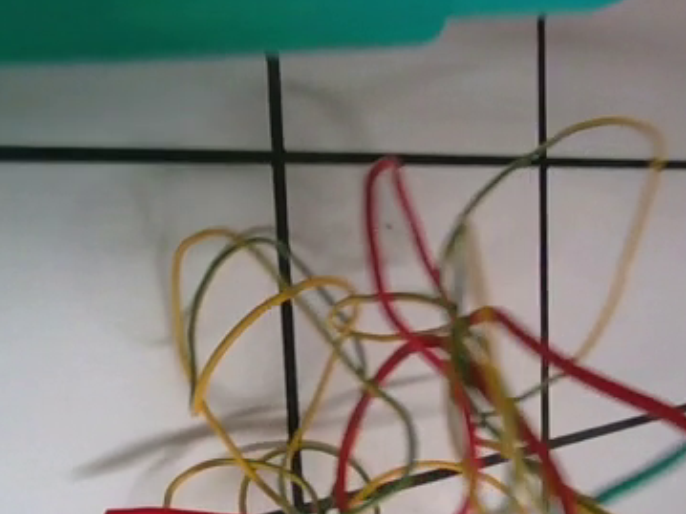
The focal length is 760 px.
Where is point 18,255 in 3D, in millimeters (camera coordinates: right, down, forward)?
(-74, 0, 176)

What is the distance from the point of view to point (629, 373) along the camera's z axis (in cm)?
28.7

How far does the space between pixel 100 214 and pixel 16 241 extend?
20mm

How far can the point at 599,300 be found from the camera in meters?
0.277

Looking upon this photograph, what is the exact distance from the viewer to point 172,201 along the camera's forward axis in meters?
0.194

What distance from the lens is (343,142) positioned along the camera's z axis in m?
0.219

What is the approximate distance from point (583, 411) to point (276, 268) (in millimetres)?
137

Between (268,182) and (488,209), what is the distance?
79 mm

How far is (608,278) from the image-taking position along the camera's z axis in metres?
0.279

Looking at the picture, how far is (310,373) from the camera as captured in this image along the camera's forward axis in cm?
21.5

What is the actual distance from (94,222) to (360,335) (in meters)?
0.080

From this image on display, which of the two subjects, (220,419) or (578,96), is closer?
(220,419)

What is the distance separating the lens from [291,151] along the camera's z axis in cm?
21.1

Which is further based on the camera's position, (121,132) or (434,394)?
(434,394)

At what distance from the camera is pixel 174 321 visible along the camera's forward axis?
0.194 metres

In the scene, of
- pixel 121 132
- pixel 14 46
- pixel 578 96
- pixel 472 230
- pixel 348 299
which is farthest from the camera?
pixel 578 96

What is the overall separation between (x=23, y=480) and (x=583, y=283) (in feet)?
0.637

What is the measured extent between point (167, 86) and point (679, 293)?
0.217 m

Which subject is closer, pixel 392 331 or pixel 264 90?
pixel 264 90

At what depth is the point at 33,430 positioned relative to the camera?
177mm

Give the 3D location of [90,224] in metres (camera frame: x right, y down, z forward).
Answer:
(-0.060, -0.007, 0.184)

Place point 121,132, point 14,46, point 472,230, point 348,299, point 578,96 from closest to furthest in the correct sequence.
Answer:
point 14,46 → point 121,132 → point 348,299 → point 472,230 → point 578,96

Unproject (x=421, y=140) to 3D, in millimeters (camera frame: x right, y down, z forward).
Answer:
(24, -35, 233)
